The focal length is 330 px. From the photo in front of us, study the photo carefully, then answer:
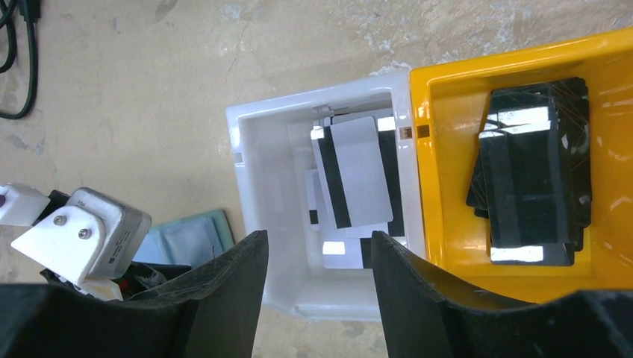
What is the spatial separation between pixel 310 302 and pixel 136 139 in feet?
0.826

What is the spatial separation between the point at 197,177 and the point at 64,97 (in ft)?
0.653

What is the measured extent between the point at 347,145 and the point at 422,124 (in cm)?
9.0

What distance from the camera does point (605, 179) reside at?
0.199 meters

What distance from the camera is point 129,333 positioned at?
4.6cm

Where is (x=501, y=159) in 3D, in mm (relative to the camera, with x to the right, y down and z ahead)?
(126, -17, 226)

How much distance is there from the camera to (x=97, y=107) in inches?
14.02

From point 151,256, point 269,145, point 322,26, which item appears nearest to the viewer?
point 269,145

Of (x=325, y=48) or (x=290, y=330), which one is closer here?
(x=325, y=48)

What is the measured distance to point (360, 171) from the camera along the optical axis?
0.262 metres

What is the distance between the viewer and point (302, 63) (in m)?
0.277

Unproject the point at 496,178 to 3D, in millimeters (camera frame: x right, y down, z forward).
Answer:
(124, -3, 229)

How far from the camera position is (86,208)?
0.574 ft

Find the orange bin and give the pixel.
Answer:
[448, 97]

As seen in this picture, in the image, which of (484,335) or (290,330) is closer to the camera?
(484,335)

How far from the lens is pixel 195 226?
0.332 m

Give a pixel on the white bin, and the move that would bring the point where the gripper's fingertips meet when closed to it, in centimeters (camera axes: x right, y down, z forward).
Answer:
(250, 150), offset (-4.8, -4.9, 7.5)

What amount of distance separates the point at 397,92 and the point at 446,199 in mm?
108

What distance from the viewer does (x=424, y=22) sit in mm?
242
